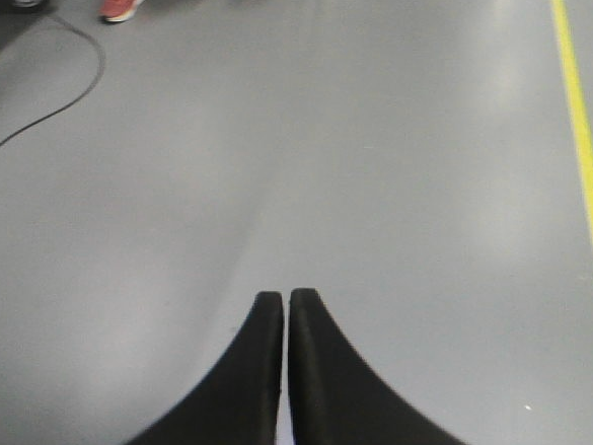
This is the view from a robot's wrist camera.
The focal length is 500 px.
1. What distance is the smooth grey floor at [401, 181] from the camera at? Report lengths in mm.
I'd estimate 1568 millimeters.
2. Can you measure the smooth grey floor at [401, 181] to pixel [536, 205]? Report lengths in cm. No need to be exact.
approx 42 centimeters
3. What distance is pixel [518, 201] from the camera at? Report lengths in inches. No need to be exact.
Maybe 62 inches.
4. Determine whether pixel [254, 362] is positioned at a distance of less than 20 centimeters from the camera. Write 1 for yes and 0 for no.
1
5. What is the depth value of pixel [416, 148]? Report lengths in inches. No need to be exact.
About 66 inches.
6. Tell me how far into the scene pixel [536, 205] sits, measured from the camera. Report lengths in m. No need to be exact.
Somewhere near 1.57 meters.
